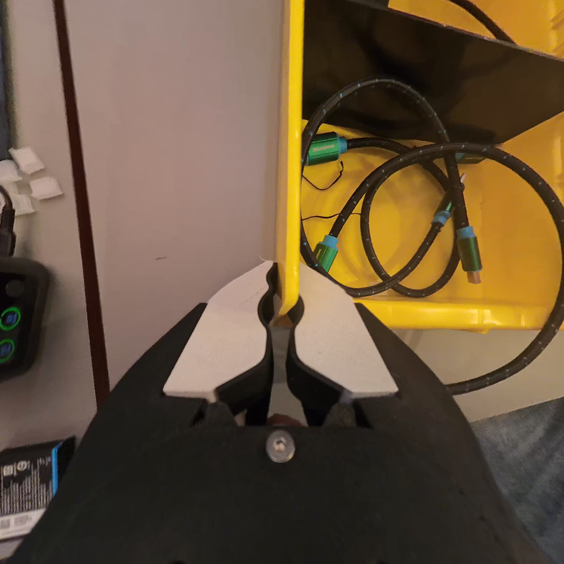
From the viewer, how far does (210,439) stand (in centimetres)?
5.0

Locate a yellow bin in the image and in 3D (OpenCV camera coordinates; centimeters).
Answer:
(288,152), at (0.3, -5.1, 9.4)

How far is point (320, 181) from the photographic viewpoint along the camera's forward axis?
0.185 meters

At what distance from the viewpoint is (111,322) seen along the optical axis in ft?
0.529

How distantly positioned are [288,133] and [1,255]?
172 mm

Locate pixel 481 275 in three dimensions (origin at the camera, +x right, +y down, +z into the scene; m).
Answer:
(0.171, -0.006, 0.203)

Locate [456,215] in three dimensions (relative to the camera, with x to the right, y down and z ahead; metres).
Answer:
(0.132, -0.050, 0.178)

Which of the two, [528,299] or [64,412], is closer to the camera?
[64,412]

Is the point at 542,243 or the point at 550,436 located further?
the point at 550,436

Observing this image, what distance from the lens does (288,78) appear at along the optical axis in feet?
0.317

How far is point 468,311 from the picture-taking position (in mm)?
148

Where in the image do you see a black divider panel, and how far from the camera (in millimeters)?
[397, 76], 145 millimeters

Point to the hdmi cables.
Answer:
(381, 195)

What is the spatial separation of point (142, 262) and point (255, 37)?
198mm

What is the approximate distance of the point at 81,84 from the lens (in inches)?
6.46

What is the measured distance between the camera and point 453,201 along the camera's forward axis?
0.179 meters

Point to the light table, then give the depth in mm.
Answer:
(183,122), 175 mm

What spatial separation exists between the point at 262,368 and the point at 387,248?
6.37 inches

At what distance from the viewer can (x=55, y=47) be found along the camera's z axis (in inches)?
6.73

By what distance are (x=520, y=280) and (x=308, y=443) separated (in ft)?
0.737

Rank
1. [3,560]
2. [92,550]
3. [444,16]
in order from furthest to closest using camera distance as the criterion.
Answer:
1. [444,16]
2. [3,560]
3. [92,550]
